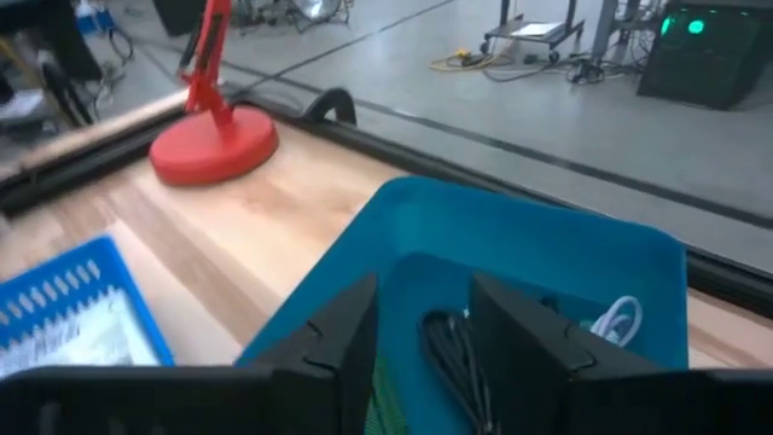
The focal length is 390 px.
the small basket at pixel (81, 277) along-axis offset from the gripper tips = 6.1in
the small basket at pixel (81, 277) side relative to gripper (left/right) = left
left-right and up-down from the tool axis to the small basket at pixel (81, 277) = 9.3in to the left / 3.3in down
